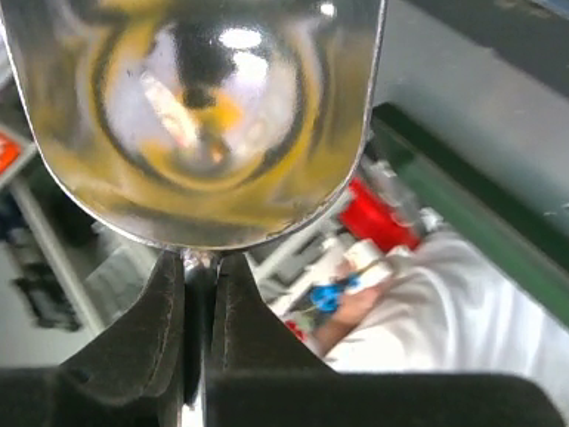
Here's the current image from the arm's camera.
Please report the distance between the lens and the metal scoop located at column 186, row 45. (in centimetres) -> 9.7
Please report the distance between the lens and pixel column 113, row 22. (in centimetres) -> 9.3
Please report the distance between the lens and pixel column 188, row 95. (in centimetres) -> 10.1
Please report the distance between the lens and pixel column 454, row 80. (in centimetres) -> 35.6
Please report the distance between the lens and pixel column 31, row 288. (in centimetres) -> 249.6
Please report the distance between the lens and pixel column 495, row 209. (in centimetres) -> 45.3
